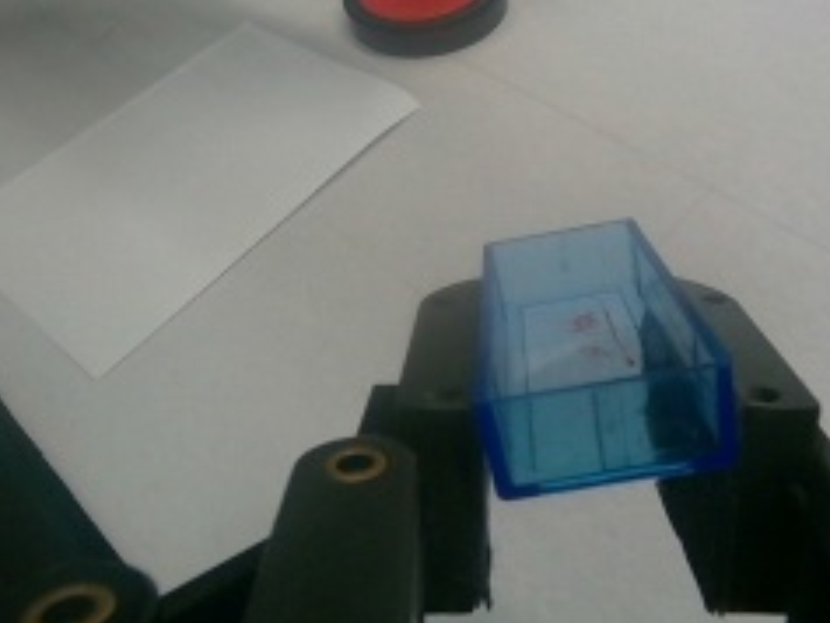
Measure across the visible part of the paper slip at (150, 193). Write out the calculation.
Physical size ≈ 14.5 cm
Edge pixels: (19, 304), (313, 56)
Apparent size = √((313 - 19)² + (304 - 56)²) = 385 px
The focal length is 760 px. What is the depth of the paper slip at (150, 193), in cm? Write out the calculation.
Distance from the camera = focal length × physical size / apparent size = 760 × 14.5 / 385 = 28.6 cm
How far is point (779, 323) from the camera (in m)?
0.22
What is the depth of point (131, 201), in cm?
27.2
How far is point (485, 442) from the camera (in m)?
0.08
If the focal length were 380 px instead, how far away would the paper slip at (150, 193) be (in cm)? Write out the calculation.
Distance from the camera = focal length × physical size / apparent size = 380 × 14.5 / 385 = 14.3 cm
